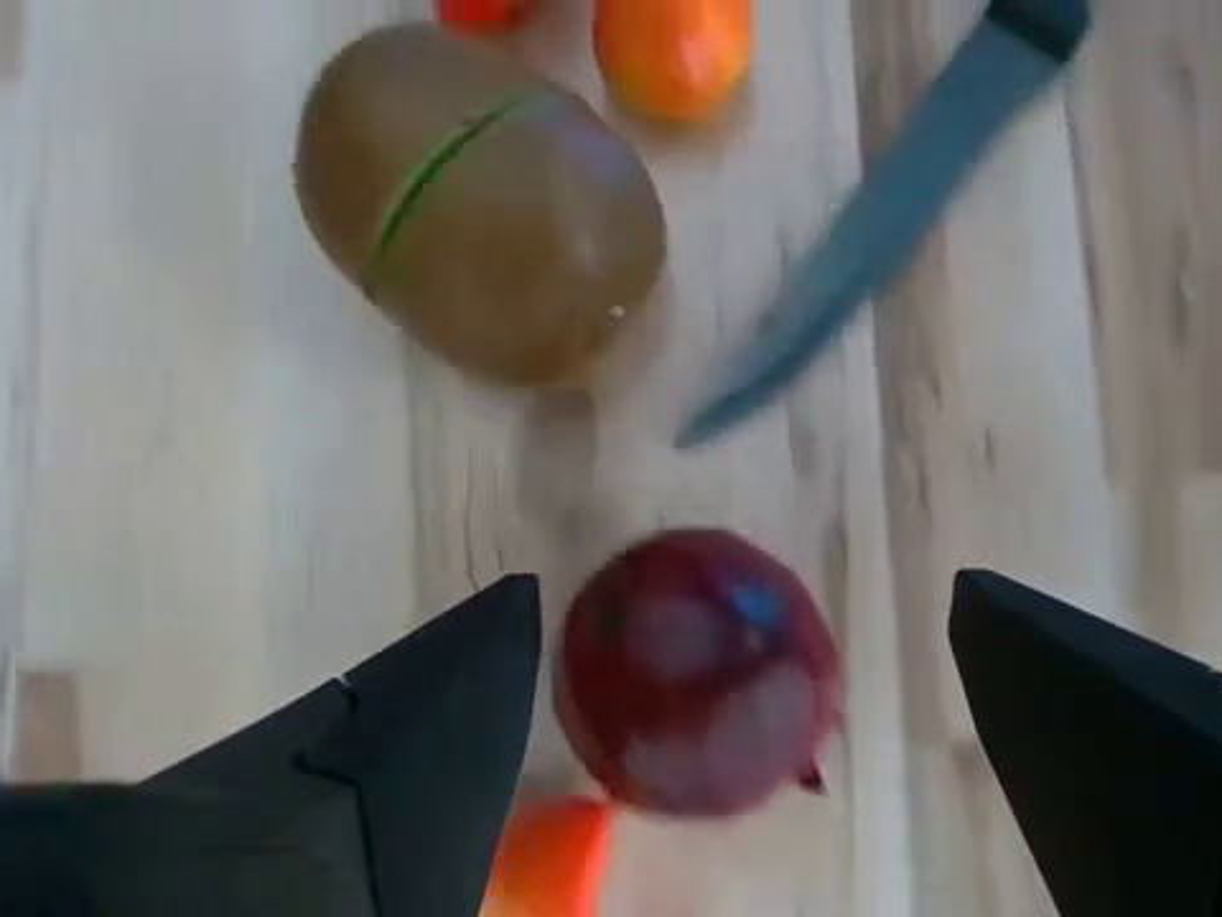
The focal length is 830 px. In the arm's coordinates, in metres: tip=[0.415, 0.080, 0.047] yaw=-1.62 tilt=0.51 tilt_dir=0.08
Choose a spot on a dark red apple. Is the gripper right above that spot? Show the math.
Dark red apple: at (698, 676)
Going straight down, the gripper lands at: (761, 599)
Error right in the picture: about -0.009 m
Error up in the picture: about -0.012 m
Picture right, in the arm's axes = (cos(yaw), sin(yaw)) = (cos(-1.62), sin(-1.62)) = (-0.049, -0.999)
Picture up, in the arm's axes = (-sin(yaw), cos(yaw)) = (0.999, -0.049)
Move = error right * picture right + error up * picture up = -0.009 * (-0.049, -0.999) + (-0.012) * (0.999, -0.049) = (-0.012, 0.010) m
Goal = tip + move = (0.415, 0.080) + (-0.012, 0.010) = (0.403, 0.090) m
Distance to move = sqrt((-0.012)^2 + 0.010^2) = 0.016 m
Lined up (within 0.02 m)? 0.016 < 0.02, so yes
